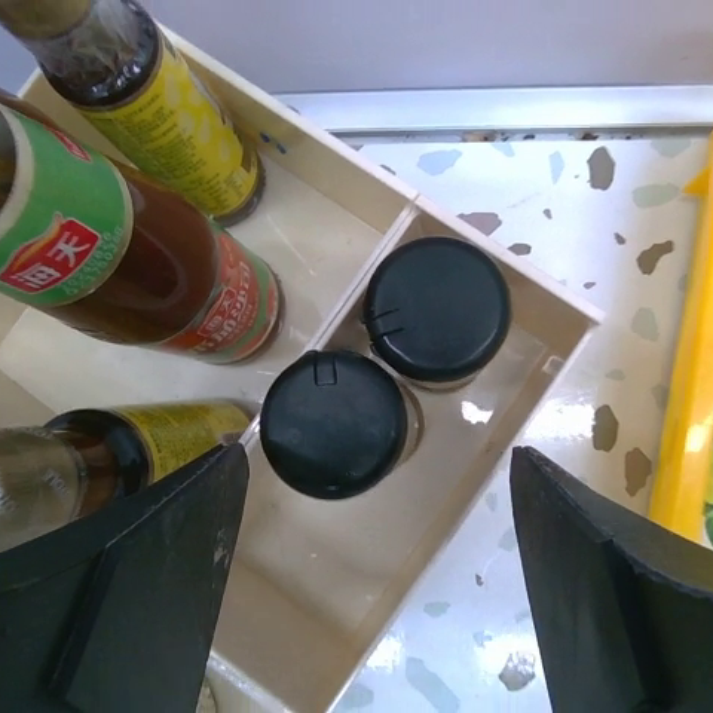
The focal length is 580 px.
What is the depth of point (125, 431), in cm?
16.2
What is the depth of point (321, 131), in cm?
19.9
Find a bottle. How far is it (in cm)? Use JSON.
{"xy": [104, 52], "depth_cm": 16.0}
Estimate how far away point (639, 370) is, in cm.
25.8
